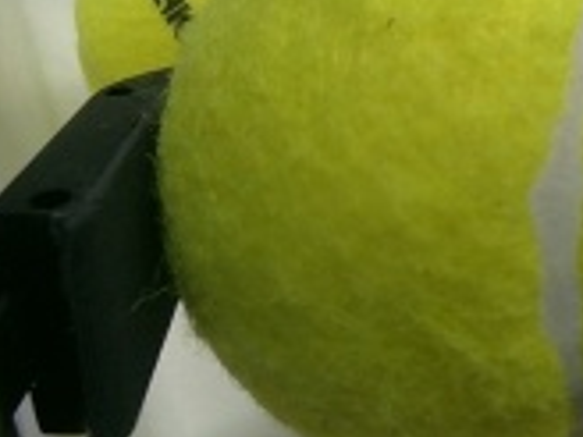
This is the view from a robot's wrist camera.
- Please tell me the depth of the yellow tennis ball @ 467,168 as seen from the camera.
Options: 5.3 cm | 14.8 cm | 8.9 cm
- 5.3 cm
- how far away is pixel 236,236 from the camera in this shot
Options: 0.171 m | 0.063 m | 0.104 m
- 0.063 m
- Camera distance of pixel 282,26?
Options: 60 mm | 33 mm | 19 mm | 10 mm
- 60 mm
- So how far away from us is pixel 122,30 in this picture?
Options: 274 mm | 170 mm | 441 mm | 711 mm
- 170 mm
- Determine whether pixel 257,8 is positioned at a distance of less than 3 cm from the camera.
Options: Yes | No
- No
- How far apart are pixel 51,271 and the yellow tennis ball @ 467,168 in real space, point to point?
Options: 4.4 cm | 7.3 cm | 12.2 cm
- 4.4 cm
